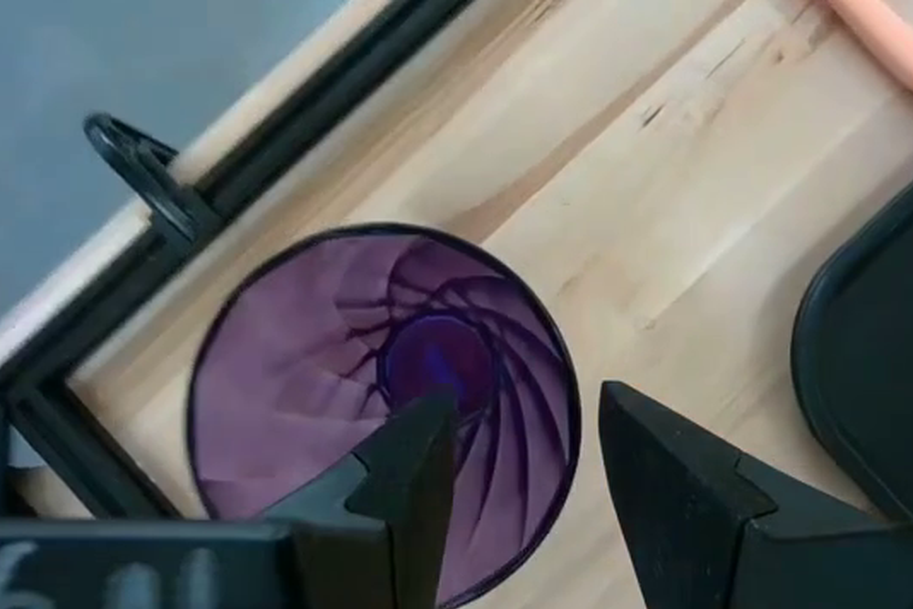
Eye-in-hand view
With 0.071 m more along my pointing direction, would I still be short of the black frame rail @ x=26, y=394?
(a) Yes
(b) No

a

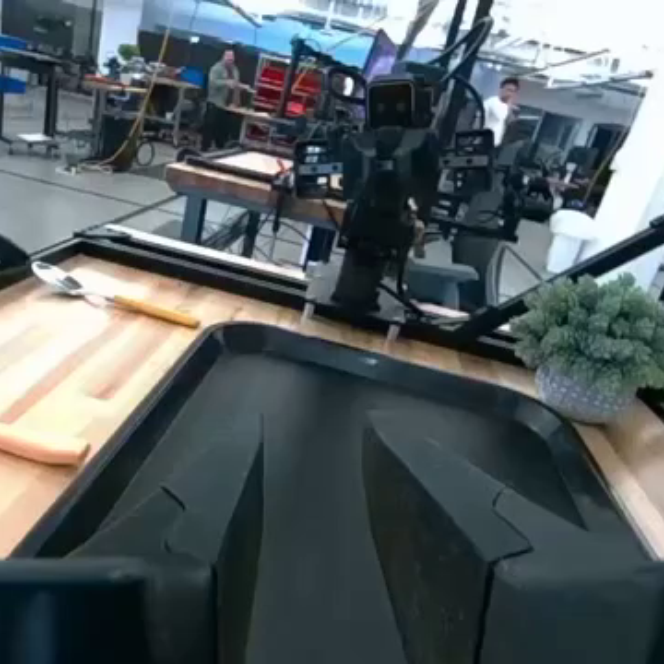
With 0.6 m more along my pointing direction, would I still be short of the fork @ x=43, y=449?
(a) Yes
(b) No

b

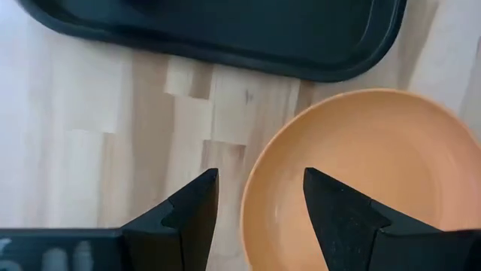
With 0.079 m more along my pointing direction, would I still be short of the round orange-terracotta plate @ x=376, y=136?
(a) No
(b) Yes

b

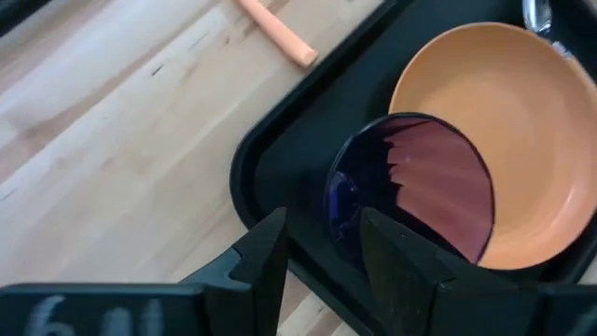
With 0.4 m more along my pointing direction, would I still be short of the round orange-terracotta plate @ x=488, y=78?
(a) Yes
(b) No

b

